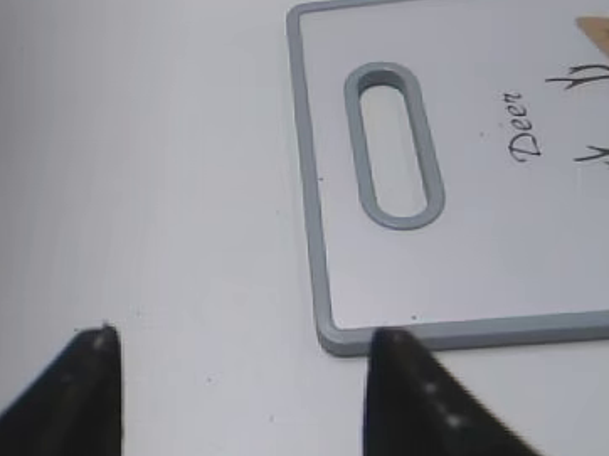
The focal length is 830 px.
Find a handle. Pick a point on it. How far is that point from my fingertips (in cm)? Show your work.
Where the fingertips would meet: at (238, 386), depth ≈ 12.0 cm
Handle: at (377, 74), depth ≈ 44.6 cm
Ahead = object depth - fingertip depth = 44.6 - 12.0 = 32.6 cm
Right of the fingertips ≈ 8.1 cm
Down from the fingertips ≈ -8.2 cm
Total distance = √(ahead² + right² + down²) = √(32.6² + 8.1² + (-8.2)²) = 34.6 cm
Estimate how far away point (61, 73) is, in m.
0.484
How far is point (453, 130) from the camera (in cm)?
41.5
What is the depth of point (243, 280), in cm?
38.2
